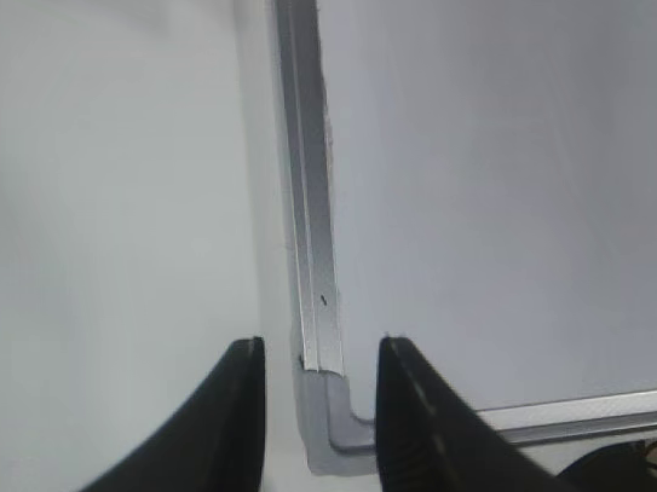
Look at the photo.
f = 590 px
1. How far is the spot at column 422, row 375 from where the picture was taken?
10.0 centimeters
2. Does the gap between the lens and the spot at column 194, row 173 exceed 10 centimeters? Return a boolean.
true
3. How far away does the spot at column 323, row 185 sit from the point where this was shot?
27.9 centimeters
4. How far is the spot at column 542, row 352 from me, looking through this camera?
31.0 centimeters
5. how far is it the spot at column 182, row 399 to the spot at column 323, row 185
12.4 centimeters
